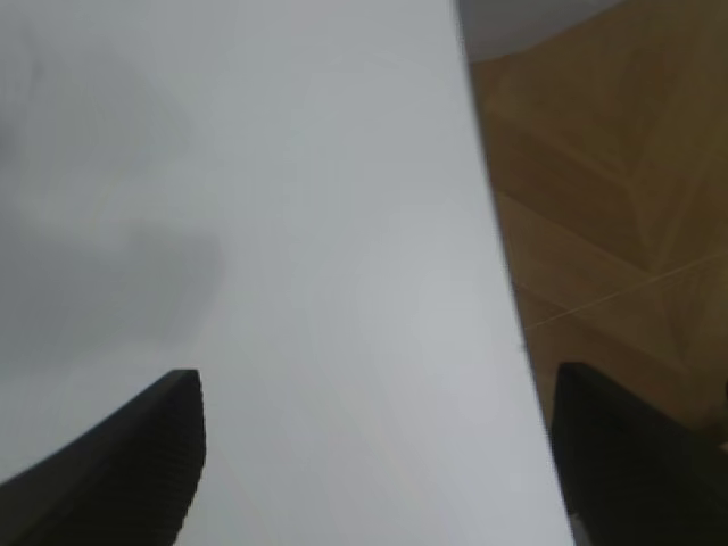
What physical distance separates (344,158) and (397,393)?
0.508 ft

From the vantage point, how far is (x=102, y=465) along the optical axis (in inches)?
3.24

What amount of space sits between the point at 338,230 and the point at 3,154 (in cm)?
19.4

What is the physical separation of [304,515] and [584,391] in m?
0.298

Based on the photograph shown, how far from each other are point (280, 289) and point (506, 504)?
20.7 centimetres

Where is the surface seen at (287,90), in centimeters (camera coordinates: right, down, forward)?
(-5.0, -10.7, 36.7)

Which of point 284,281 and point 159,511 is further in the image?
point 284,281

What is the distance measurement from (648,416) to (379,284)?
28.3 centimetres

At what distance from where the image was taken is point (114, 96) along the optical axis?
1.127 feet

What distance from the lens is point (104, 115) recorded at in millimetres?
342

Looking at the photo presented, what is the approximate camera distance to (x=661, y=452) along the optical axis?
0.084 metres

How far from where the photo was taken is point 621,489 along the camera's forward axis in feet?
0.308

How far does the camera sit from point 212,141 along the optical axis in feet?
1.166

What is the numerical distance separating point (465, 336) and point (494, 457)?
0.083 metres

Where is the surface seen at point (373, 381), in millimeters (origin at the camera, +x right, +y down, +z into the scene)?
(4, 78, 372)

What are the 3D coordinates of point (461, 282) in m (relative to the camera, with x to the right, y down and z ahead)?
(0.063, 0.015, 0.389)

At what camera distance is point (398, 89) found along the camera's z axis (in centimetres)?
38.4

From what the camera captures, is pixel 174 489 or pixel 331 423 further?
pixel 331 423

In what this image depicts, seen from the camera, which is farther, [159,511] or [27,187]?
[27,187]

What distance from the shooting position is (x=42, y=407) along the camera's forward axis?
0.331m

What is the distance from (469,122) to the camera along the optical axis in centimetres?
39.5
